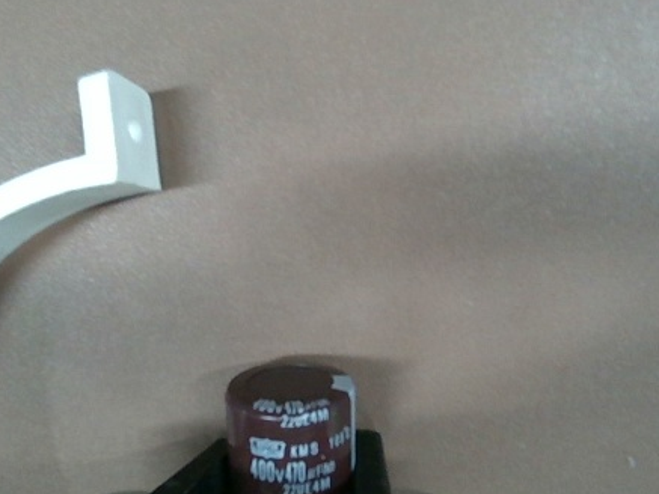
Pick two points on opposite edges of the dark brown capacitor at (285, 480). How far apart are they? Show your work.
True size ~ 2.6 cm
Edge pixels: (232, 480), (352, 480)
Size in pixels = 352 - 232 = 120 px
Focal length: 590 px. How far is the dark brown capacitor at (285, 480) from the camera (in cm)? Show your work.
Distance = focal length * true size / size in pixels = 590 * 2.6 / 120 = 12.8 cm
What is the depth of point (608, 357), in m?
0.151
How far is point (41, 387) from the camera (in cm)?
15.9
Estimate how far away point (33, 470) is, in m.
0.162
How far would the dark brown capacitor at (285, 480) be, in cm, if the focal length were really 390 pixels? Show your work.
Distance = focal length * true size / size in pixels = 390 * 2.6 / 120 = 8.4 cm
